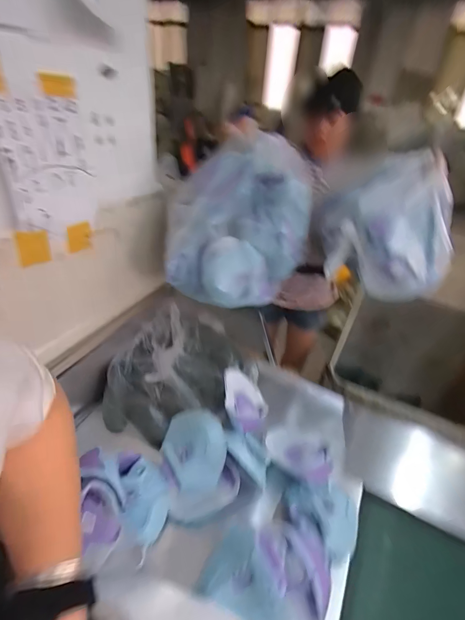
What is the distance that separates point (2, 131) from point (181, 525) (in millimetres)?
742

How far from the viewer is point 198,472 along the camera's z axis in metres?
0.66

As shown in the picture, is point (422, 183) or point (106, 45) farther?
point (422, 183)

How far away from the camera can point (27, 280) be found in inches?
24.86

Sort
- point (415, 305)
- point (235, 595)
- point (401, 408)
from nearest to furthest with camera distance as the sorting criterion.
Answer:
point (235, 595) → point (401, 408) → point (415, 305)

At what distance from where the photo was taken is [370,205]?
817 mm

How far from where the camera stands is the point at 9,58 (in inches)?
22.02

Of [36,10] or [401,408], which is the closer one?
[36,10]

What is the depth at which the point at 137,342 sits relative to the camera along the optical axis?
906 millimetres

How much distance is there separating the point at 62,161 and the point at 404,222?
29.10 inches

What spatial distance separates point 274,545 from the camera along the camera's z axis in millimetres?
550

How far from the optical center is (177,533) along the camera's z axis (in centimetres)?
62.3

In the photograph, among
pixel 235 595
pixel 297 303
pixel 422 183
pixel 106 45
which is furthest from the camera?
pixel 297 303

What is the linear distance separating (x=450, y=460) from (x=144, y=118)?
3.706ft

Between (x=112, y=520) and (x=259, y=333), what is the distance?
1.986ft

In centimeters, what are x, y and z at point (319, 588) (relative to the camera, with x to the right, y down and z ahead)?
(14.7, 46.9, 54.9)

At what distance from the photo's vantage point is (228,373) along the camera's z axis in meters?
0.84

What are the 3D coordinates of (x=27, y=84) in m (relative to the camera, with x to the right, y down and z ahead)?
(-0.384, -0.422, 0.609)

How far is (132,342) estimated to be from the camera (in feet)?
2.90

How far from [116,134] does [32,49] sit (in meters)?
0.21

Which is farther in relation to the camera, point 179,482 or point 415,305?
point 415,305

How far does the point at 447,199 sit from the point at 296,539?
2.834 feet

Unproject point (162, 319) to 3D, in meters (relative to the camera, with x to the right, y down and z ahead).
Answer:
(-0.207, 0.029, 0.967)
